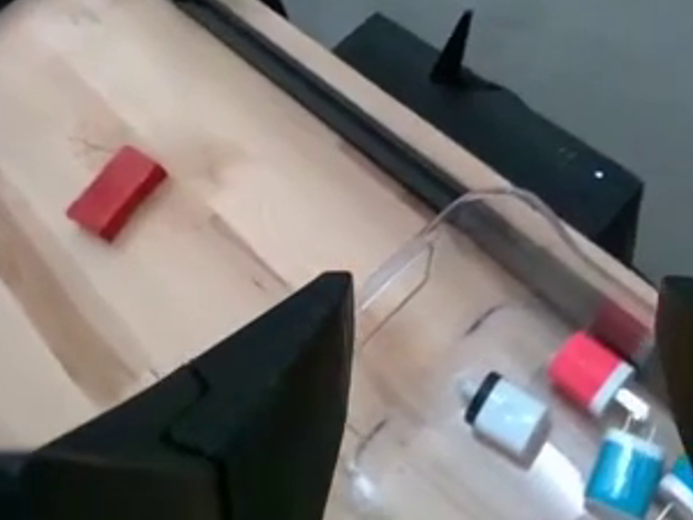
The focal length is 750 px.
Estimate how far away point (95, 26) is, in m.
0.623
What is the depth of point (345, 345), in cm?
9.8
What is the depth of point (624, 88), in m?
1.586
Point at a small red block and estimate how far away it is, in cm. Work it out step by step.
Pixel: (130, 174)
Endpoints: (86, 229), (148, 157)
Size in the image = sqrt((148 - 86)^2 + (229 - 157)^2) = 95 px
Actual size: about 6.2 cm
Depth = focal length * actual size / size in the image = 750 * 6.2 / 95 = 48.9 cm
